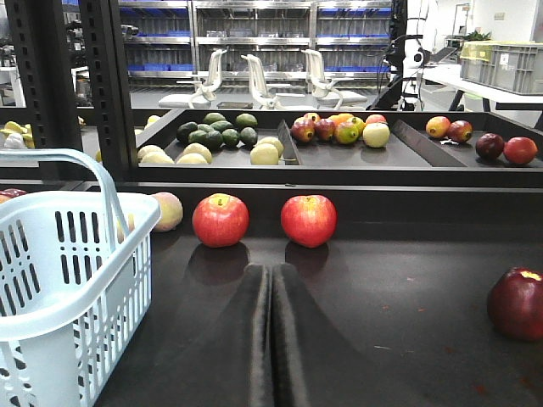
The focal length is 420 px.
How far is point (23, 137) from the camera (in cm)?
128.4
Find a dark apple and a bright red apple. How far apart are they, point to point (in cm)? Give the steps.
Dark apple: at (515, 297), depth ≈ 49.0 cm
Bright red apple: at (461, 131), depth ≈ 134.7 cm
Difference in the image plane ≈ 45.4 cm
Depth difference = 134.7 - 49.0 = 85.7 cm
Total distance = √(difference in the image plane² + depth difference²) = √(45.4² + 85.7²) = 97.0 cm
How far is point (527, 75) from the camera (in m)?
1.920
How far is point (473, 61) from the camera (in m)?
2.377
